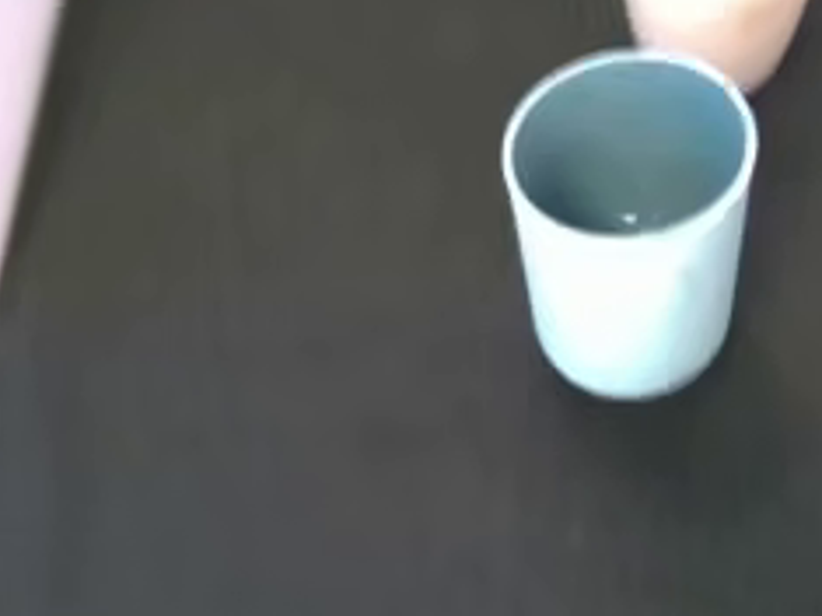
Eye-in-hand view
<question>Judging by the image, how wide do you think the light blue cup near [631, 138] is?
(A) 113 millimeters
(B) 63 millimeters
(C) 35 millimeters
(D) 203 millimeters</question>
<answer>(B)</answer>
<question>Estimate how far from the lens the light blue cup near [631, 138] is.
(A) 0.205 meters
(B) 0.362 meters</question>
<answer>(B)</answer>
